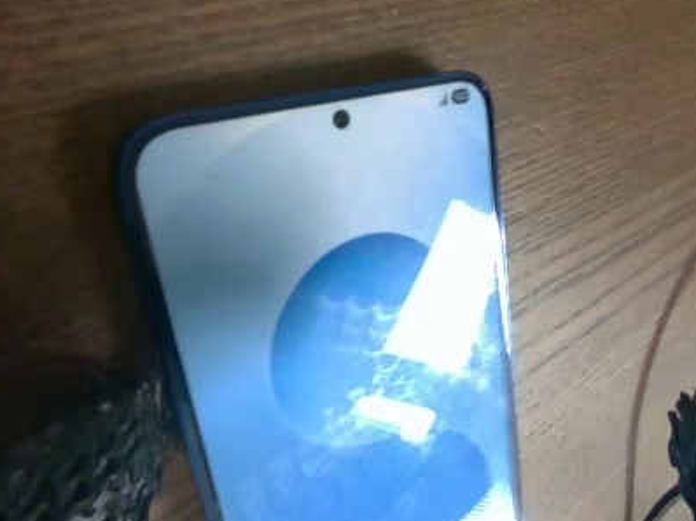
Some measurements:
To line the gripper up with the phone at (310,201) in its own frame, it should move 2.1 cm to the left and 3.0 cm up.
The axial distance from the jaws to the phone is 2.3 cm.
